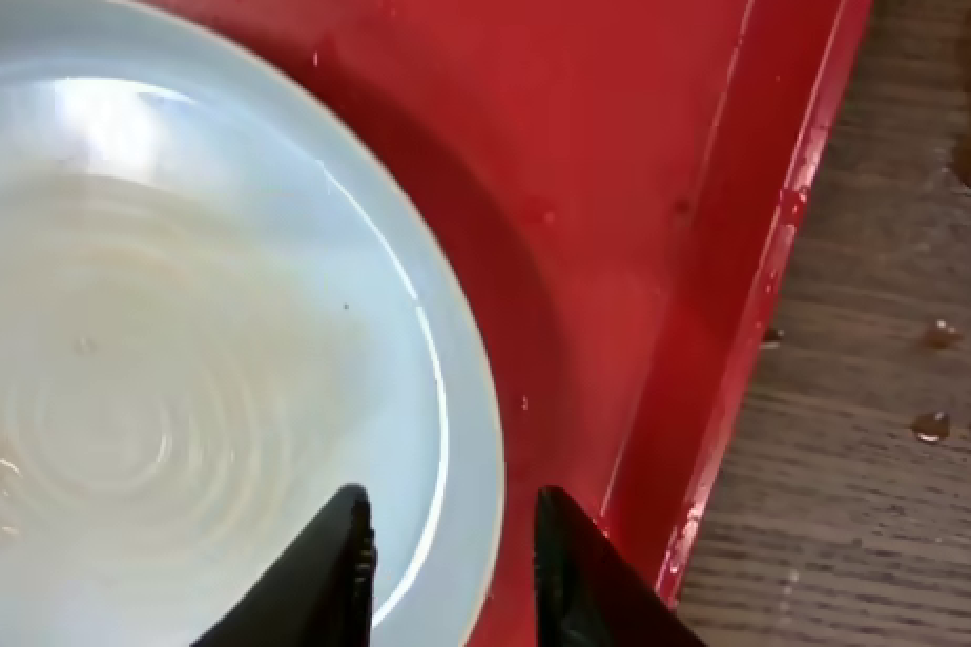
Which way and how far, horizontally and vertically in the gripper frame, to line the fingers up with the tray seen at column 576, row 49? In the tool frame, pointing the fingers straight at the tray seen at column 576, row 49 calls for a shift of 2.4 centimetres to the right and 5.4 centimetres up.
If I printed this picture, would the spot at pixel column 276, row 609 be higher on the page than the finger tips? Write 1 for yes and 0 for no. 0.
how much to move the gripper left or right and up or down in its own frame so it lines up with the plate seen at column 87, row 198 Shift 7.8 centimetres to the left and 2.4 centimetres up.
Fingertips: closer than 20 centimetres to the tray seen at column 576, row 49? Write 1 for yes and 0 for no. 1
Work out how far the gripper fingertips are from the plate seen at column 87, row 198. About 10.4 centimetres from the plate seen at column 87, row 198.
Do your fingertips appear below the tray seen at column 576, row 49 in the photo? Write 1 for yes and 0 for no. 1.
